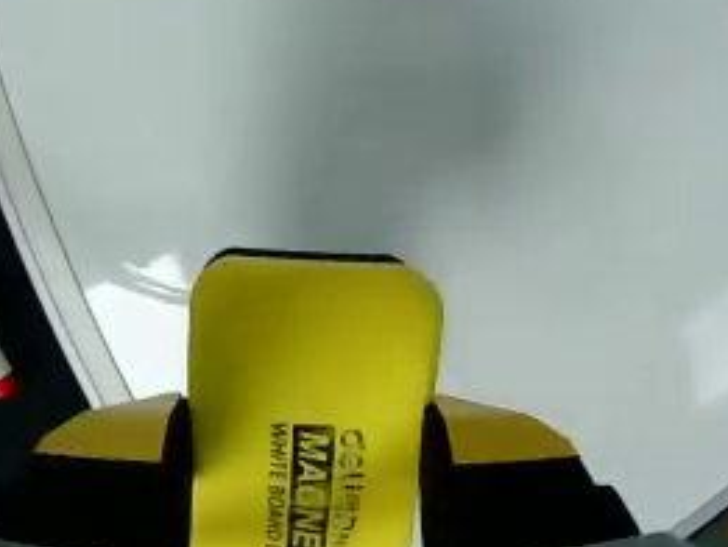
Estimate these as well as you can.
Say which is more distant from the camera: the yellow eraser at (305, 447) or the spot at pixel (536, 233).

spot at pixel (536, 233)

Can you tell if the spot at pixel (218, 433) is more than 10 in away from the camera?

no

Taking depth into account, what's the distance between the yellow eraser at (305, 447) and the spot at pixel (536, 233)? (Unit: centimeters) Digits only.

15.5

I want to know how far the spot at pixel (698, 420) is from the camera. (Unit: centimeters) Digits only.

27.0

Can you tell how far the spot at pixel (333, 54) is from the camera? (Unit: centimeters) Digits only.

20.1

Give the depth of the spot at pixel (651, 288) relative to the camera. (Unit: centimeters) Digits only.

24.5

